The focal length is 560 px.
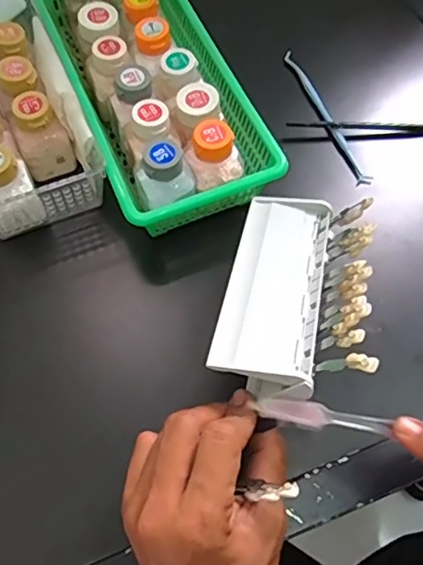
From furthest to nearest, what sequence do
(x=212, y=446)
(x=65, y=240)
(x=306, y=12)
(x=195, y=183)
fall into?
(x=306, y=12), (x=65, y=240), (x=195, y=183), (x=212, y=446)

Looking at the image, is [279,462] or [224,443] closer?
[224,443]

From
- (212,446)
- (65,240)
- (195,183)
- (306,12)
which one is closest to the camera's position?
(212,446)

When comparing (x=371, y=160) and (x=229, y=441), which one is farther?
(x=371, y=160)

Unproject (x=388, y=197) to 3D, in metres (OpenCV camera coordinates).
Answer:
(0.151, -0.073, 0.481)

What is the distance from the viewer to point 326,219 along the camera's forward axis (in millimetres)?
413

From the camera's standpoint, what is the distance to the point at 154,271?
465mm

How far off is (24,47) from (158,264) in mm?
218

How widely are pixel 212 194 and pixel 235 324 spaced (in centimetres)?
12.9

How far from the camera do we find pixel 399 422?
0.305 m

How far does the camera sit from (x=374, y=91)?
22.69 inches

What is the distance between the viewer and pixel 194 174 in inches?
17.34

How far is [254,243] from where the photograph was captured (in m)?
0.393

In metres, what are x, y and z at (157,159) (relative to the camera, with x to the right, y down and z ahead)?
(-0.040, -0.091, 0.412)

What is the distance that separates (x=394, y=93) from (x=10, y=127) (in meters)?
0.373

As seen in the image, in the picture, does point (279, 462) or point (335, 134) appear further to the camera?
point (335, 134)

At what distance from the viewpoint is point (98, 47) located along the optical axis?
1.537 feet

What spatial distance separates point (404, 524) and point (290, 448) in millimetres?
259

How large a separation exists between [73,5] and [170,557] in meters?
0.480

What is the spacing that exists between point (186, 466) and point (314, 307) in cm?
12.7

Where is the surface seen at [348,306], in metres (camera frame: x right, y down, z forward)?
(0.082, 0.014, 0.336)

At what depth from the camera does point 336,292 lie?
35.0cm

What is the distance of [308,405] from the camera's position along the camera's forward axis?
0.314 m
